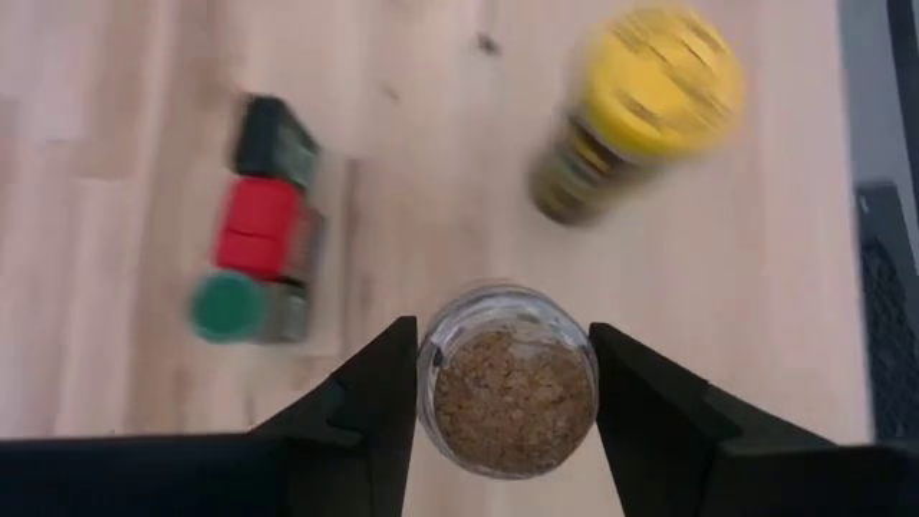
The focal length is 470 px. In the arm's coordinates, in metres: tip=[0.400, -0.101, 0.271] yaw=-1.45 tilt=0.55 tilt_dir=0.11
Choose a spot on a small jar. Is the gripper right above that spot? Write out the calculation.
Small jar: pixel (509, 394)
Going straight down, the gripper lands at: (506, 341)
Gap right in the image ≈ -0.002 m
Gap up in the image ≈ -0.010 m
Image right, in the arm's axes = (cos(yaw), sin(yaw)) = (cos(-1.45), sin(-1.45)) = (0.121, -0.993)
Image up, in the arm's axes = (-sin(yaw), cos(yaw)) = (0.993, 0.121)
Move = gap right · image right + gap up · image up = -0.002 · (0.121, -0.993) + (-0.010) · (0.993, 0.121) = (-0.010, 0.001) m
New position = tip + move = (0.400, -0.101) + (-0.010, 0.001) = (0.390, -0.100) m
Distance to move = √((-0.010)² + 0.001²) = 0.010 m
Lined up (within 0.02 m)? 0.010 < 0.02, so yes
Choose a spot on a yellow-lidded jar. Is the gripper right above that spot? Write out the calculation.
Yellow-lidded jar: pixel (662, 91)
Going straight down, the gripper lands at: (506, 341)
Gap right in the image ≈ 0.049 m
Gap up in the image ≈ 0.073 m
Image right, in the arm's axes = (cos(yaw), sin(yaw)) = (cos(-1.45), sin(-1.45)) = (0.121, -0.993)
Image up, in the arm's axes = (-sin(yaw), cos(yaw)) = (0.993, 0.121)
Move = gap right · image right + gap up · image up = 0.049 · (0.121, -0.993) + 0.073 · (0.993, 0.121) = (0.078, -0.040) m
New position = tip + move = (0.400, -0.101) + (0.078, -0.040) = (0.478, -0.141) m
Distance to move = √(0.078² + (-0.040)²) = 0.088 m
Lined up (within 0.02 m)? 0.088 ≥ 0.02, so no
